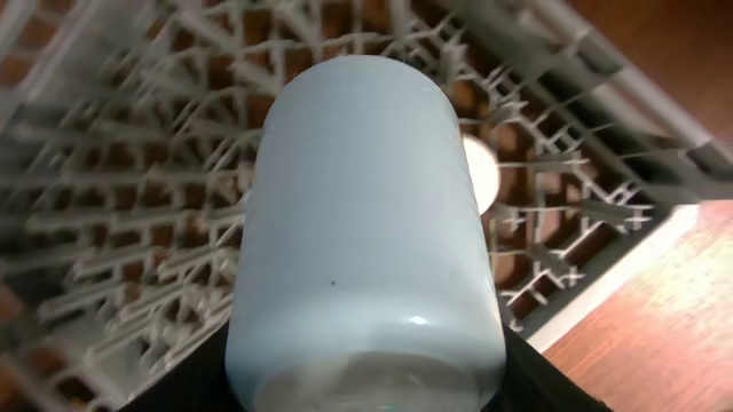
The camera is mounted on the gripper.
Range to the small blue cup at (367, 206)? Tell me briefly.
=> I'd estimate 0.074m.
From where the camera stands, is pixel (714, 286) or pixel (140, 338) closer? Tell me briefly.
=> Pixel (714, 286) is in front.
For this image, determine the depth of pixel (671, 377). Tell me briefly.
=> Roughly 0.324m.
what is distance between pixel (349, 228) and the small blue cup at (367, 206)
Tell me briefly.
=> 0.006m or so.
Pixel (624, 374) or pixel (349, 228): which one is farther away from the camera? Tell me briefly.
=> Looks like pixel (624, 374).
